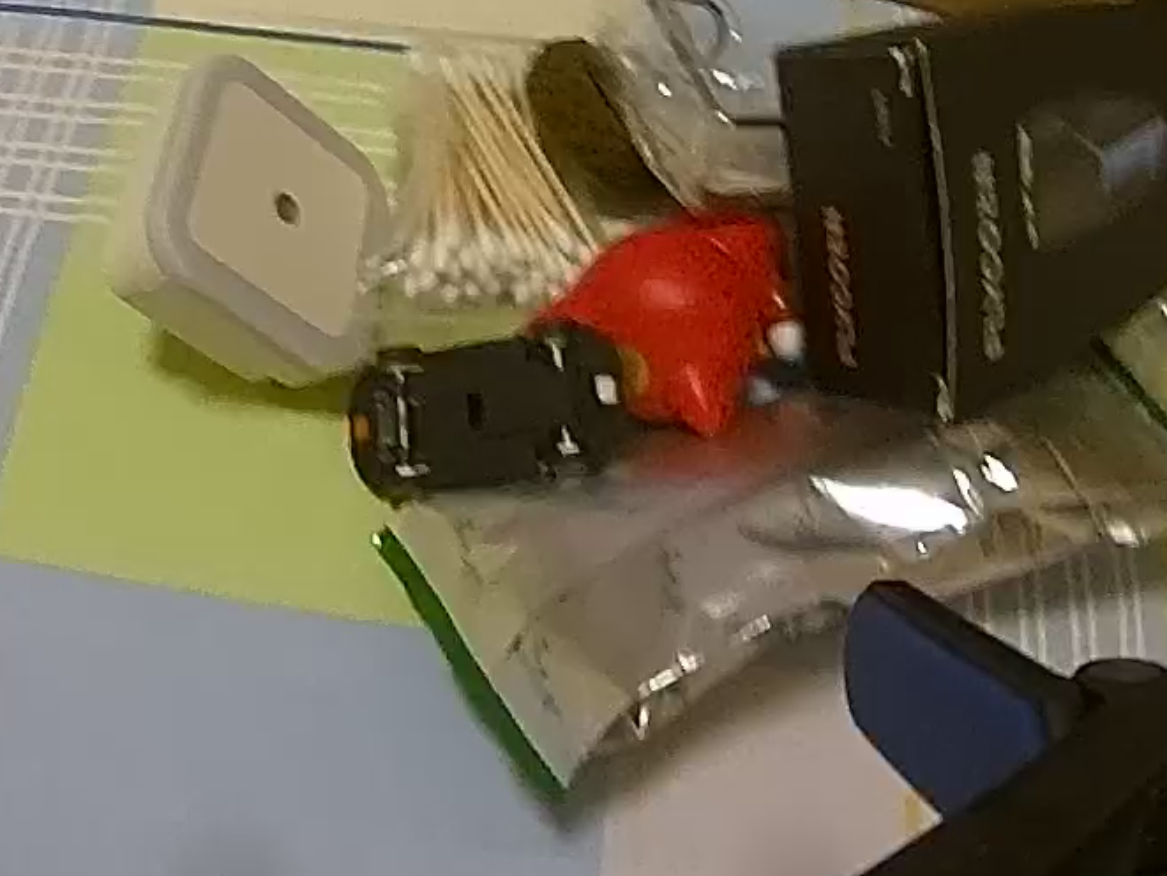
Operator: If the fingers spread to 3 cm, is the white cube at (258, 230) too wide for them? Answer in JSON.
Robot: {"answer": true}
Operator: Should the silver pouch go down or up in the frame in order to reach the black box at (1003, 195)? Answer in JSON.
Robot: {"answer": "up"}
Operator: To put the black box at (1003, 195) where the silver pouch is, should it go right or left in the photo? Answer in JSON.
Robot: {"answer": "left"}
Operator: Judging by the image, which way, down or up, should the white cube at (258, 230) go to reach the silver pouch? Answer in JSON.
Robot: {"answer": "down"}
